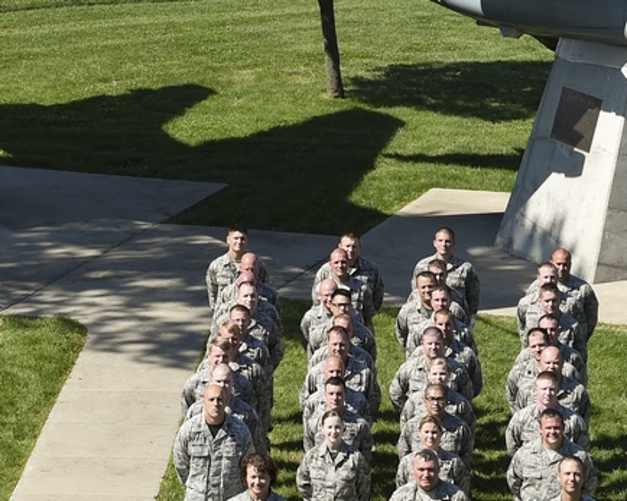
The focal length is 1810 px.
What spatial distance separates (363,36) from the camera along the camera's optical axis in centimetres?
2954

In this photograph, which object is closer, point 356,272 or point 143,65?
point 356,272

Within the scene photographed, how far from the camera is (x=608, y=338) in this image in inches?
648

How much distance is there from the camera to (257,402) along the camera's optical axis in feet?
43.4

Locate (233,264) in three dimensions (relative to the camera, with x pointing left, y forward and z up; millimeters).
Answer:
(659, 14931, -118)

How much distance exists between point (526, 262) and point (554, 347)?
6572 millimetres

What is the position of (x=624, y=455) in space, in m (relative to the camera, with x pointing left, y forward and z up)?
(-2.41, 13.95, -1.59)

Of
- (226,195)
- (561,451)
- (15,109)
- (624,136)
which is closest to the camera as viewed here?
(561,451)

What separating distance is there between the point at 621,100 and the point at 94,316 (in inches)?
218

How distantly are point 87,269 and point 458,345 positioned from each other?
20.5 ft

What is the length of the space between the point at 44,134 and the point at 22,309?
6749 mm

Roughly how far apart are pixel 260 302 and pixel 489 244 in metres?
6.03

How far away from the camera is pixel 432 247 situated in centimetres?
1922

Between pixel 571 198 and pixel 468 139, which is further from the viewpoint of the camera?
pixel 468 139

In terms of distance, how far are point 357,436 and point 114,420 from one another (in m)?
3.66

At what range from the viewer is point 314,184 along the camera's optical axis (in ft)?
70.6

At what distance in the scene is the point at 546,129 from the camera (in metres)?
18.6

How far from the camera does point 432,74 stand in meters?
27.0

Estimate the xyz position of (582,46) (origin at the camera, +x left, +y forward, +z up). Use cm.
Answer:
(-272, 1810, 205)

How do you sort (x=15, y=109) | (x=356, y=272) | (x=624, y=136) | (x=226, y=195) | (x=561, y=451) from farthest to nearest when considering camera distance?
(x=15, y=109) > (x=226, y=195) > (x=624, y=136) > (x=356, y=272) > (x=561, y=451)

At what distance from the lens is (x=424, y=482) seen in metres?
10.6

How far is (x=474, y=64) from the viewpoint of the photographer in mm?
27677

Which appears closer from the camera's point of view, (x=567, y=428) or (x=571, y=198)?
(x=567, y=428)
